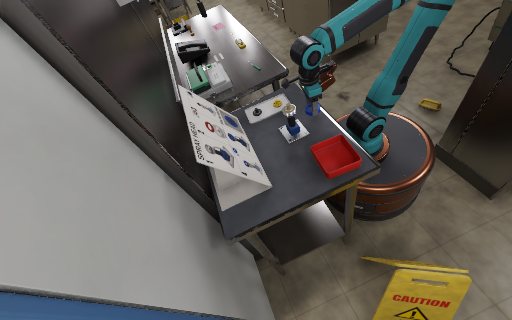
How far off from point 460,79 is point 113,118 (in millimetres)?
2552

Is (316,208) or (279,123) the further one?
(316,208)

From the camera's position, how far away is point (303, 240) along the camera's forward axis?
4.023ft

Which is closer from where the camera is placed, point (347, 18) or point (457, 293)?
point (347, 18)

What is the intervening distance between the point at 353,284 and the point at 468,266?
58.6 cm

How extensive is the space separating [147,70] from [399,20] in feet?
10.143

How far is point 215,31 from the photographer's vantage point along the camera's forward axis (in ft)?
5.342

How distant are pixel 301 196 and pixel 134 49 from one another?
30.07 inches

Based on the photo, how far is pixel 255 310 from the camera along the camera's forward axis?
879 mm

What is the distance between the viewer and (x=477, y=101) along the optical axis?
3.745 feet

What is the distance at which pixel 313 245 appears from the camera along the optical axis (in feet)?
3.927

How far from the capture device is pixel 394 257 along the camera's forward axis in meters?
1.278

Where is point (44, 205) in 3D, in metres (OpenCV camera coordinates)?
(-0.250, 0.054, 0.264)

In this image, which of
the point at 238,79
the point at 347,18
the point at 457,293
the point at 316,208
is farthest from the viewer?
the point at 316,208

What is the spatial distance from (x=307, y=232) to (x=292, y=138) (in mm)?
630

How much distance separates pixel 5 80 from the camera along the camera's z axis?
11.47 inches

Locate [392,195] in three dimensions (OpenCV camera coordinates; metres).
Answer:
(0.676, 0.176, 1.108)

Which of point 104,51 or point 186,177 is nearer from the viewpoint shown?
point 104,51

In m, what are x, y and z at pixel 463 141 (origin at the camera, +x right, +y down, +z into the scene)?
(1.219, -0.109, 1.314)

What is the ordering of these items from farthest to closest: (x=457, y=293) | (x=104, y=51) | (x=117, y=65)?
(x=457, y=293), (x=117, y=65), (x=104, y=51)

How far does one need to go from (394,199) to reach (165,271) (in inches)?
44.67

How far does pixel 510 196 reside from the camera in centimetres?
130.0

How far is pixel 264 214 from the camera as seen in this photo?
72.2cm
